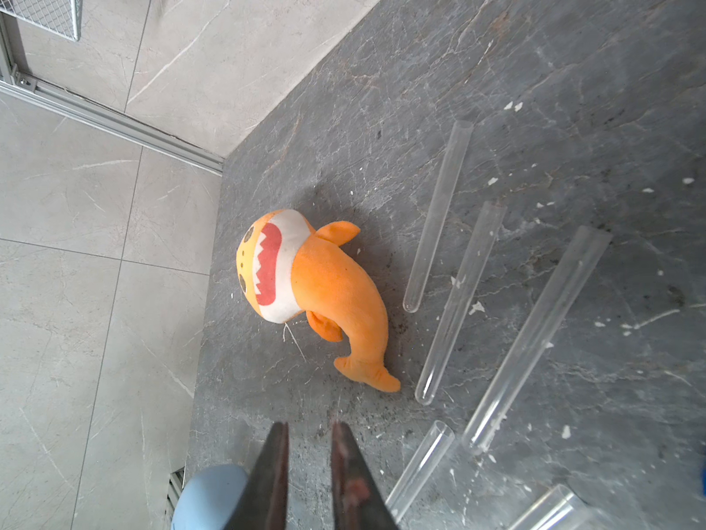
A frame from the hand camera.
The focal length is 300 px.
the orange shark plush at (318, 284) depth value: 269mm
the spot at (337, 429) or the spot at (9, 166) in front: the spot at (337, 429)
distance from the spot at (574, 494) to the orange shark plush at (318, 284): 203mm
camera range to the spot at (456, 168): 252mm
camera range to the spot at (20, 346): 463mm
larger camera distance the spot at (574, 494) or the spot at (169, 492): the spot at (169, 492)
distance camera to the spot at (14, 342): 458mm
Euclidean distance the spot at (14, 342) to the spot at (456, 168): 752mm
